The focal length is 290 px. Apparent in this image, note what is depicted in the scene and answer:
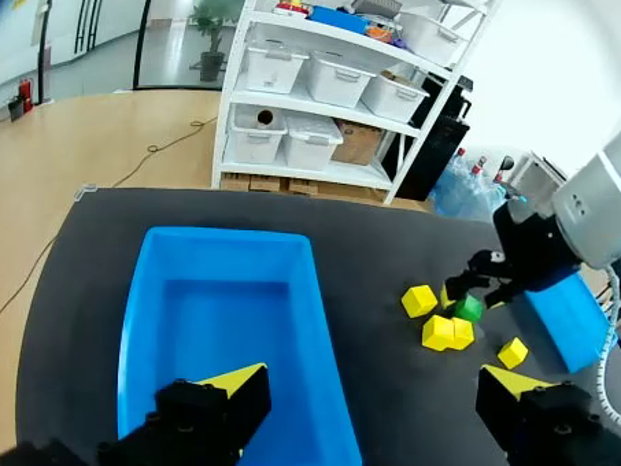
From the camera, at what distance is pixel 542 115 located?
194.1cm

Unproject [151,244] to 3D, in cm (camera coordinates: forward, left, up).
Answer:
(25.0, 15.6, -0.7)

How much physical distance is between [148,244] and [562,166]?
12.245 ft

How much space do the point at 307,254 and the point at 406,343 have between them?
0.538 ft

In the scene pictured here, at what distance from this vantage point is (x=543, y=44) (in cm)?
147.0

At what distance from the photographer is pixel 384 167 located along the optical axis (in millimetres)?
1897

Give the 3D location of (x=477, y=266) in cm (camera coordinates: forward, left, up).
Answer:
(28.5, -18.7, -3.6)

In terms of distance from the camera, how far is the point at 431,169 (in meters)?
1.807

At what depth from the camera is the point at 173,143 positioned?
1754 millimetres

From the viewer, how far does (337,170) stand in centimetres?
172.5

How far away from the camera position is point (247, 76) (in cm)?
122.1

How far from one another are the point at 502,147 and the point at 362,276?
8.615 feet

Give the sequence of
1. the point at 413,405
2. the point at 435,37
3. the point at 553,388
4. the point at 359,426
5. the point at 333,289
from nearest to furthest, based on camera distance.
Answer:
the point at 553,388, the point at 359,426, the point at 413,405, the point at 333,289, the point at 435,37

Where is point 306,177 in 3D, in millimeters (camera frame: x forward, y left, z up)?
(1644, 30, 318)

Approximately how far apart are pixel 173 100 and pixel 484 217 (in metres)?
2.714

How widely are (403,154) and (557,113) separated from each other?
1.918 m

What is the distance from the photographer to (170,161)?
5.309 feet

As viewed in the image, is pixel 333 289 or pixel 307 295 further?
pixel 333 289

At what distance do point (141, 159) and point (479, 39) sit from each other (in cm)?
204.1

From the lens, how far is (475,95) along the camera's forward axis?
6.134 ft

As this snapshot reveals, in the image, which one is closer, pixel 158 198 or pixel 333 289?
pixel 333 289

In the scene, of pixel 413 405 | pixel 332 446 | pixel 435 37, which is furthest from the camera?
pixel 435 37

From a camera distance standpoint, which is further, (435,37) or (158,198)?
(435,37)
